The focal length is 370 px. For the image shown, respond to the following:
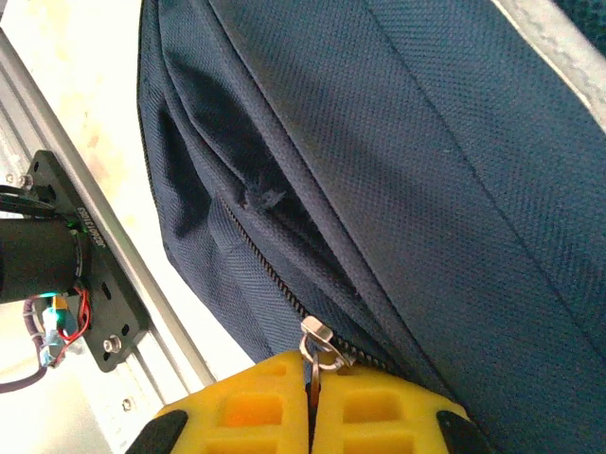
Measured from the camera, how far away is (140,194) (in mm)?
274

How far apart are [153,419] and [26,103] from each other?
413mm

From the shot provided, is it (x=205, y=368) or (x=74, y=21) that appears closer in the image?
(x=205, y=368)

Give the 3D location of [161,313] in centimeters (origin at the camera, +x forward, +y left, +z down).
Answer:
(26.9, 10.3, 6.0)

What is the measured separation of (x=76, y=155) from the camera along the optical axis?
1.059ft

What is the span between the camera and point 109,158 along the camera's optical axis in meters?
0.293

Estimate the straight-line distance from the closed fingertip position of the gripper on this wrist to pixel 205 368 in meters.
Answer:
0.179

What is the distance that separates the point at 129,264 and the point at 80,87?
158mm

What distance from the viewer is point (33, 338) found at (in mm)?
348

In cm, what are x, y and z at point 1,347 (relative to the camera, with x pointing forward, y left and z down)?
(40.1, 32.8, 12.7)

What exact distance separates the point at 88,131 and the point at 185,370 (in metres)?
0.209

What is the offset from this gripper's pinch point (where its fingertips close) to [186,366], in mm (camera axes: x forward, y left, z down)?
(163, 81, 58)

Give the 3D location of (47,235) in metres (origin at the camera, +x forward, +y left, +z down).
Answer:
(0.275, 0.190, 0.003)

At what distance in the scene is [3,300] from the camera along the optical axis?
9.83 inches

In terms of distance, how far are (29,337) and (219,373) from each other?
0.262 metres

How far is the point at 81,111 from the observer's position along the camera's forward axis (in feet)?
1.018

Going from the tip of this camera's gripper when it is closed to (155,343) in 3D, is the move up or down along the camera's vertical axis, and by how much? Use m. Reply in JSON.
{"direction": "down", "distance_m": 0.048}

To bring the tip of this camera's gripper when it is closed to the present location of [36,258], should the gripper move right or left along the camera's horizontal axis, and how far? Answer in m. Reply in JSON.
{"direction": "left", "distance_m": 0.191}

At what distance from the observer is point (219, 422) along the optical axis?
63 mm

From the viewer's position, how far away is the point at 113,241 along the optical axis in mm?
296

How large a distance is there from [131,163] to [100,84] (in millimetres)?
75

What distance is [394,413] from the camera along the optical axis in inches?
2.67
